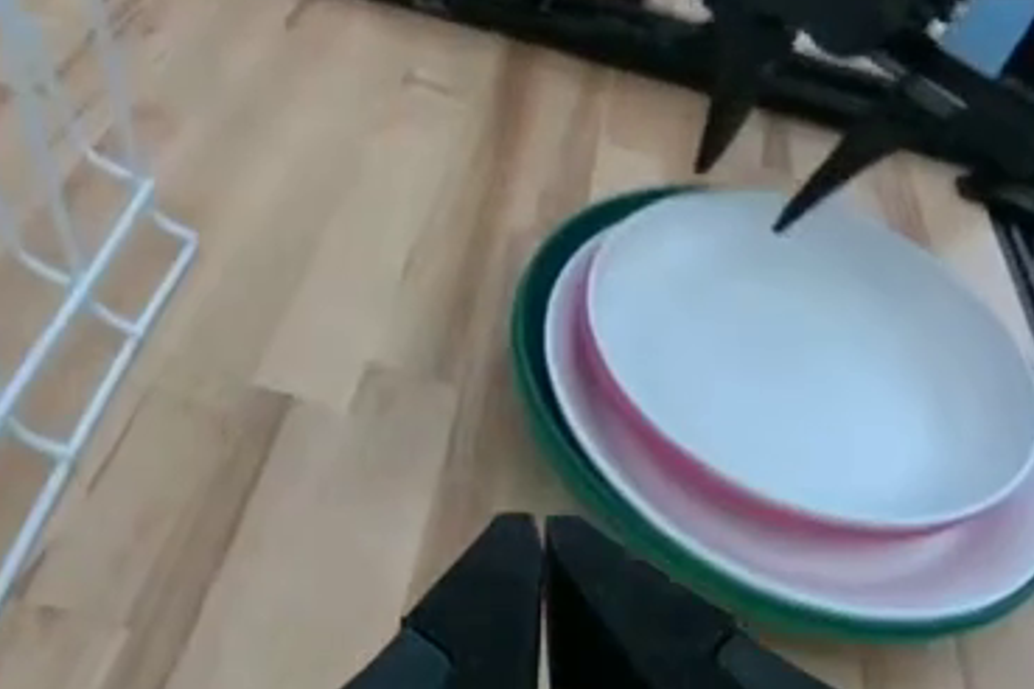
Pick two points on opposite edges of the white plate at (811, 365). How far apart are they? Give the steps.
Physical size: about 19.4 cm
Edge pixels: (599, 253), (1026, 466)
Size in the image = sqrt((1026 - 599)^2 + (466 - 253)^2) = 477 px
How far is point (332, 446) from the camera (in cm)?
37.4
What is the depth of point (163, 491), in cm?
34.5
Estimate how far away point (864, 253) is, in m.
0.436
